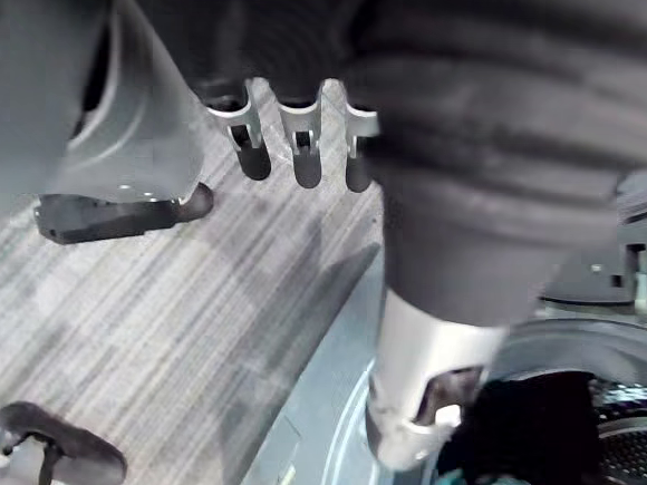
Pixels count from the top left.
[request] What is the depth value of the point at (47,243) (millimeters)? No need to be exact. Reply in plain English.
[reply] From where the picture was taken, the point at (47,243) is about 477 mm away.
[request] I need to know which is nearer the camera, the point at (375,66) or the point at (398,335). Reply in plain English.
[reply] Looking at the point at (375,66) and the point at (398,335), the camera sits closer to the point at (375,66).
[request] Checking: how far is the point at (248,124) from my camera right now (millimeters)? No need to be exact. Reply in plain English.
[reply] The picture puts the point at (248,124) at a depth of 153 mm.
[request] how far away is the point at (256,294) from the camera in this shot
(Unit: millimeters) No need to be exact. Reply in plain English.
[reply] Seen from the camera, the point at (256,294) lies at a depth of 564 mm.
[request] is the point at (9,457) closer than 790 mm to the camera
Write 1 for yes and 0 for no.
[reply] 1
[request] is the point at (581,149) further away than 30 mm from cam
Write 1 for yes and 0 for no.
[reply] 1
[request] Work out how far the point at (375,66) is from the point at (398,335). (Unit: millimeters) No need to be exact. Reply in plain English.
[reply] Measured point to point, the point at (375,66) and the point at (398,335) are 77 mm apart.
